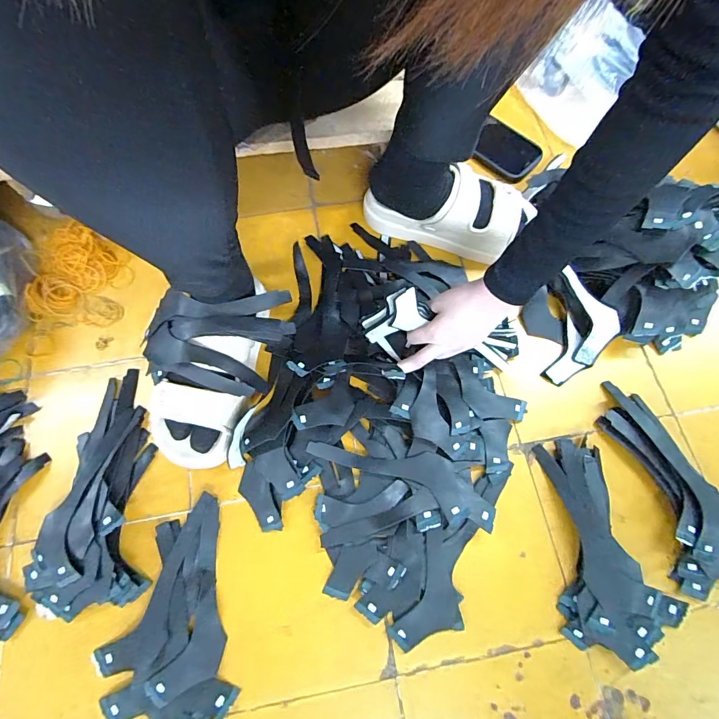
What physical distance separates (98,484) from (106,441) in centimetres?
5.0

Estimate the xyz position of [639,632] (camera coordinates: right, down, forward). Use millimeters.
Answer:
(279, 273, 390)

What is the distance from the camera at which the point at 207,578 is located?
42.6 cm

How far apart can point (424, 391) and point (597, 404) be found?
0.221 meters

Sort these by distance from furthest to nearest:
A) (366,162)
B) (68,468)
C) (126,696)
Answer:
1. (366,162)
2. (68,468)
3. (126,696)

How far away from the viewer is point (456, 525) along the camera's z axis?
1.424 ft

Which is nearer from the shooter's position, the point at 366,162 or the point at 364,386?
the point at 364,386

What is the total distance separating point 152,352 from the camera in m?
0.434

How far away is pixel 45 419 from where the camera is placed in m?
0.489

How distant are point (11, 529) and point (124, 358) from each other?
224 mm

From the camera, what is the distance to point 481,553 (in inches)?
17.08

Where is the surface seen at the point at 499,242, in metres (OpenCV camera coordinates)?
(0.189, -0.158, 0.529)

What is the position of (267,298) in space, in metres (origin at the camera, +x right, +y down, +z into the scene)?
(-0.097, -0.065, 0.412)

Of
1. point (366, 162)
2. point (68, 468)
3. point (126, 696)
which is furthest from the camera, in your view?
point (366, 162)

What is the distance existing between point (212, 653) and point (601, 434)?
0.500 meters

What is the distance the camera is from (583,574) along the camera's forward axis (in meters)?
0.413

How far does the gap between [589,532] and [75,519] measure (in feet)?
1.832

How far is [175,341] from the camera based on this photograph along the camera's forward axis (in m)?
0.428

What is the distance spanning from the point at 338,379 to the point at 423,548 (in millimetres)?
217

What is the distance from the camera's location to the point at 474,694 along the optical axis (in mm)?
395

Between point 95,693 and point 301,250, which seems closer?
point 95,693

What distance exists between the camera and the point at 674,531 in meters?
0.423

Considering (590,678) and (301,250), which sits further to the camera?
(301,250)
